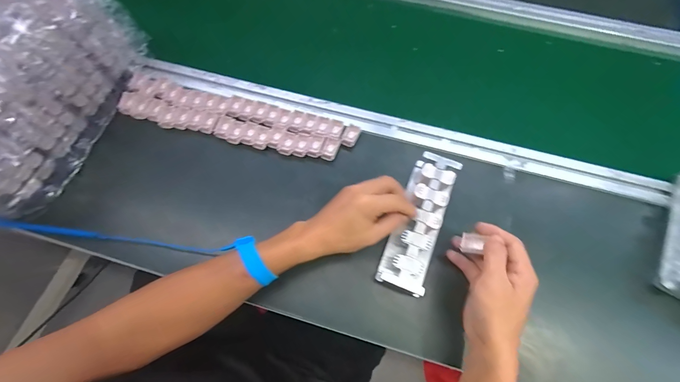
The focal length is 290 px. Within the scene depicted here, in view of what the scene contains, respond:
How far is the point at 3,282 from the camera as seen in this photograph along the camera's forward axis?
3.277 ft

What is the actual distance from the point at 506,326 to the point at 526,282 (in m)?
0.054

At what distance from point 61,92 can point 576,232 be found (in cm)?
77.8

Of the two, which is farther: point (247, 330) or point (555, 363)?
point (247, 330)

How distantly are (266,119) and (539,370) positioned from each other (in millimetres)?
502

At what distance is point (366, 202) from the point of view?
0.338m

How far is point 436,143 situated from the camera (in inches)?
18.74

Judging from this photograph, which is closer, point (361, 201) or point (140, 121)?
point (361, 201)

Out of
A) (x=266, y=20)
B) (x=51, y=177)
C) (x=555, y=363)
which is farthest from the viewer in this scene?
(x=266, y=20)

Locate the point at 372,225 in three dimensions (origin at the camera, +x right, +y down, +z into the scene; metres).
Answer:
(0.038, 0.041, 0.346)

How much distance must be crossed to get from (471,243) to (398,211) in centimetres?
9.8

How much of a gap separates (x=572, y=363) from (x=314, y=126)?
0.483 metres

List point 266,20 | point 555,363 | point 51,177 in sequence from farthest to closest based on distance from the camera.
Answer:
point 266,20 > point 51,177 > point 555,363

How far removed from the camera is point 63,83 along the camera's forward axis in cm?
43.0

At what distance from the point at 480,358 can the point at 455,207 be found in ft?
0.650

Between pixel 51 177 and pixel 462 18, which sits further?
pixel 462 18

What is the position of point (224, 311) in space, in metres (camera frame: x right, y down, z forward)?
(-0.134, 0.139, 0.340)

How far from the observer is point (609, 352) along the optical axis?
1.293 feet

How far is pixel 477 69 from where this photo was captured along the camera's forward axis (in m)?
0.624

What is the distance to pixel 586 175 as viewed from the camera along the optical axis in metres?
0.453

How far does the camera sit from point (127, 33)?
497 millimetres

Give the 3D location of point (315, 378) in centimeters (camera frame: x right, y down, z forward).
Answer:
(-3.5, 27.6, 43.1)

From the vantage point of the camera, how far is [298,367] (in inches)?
17.31
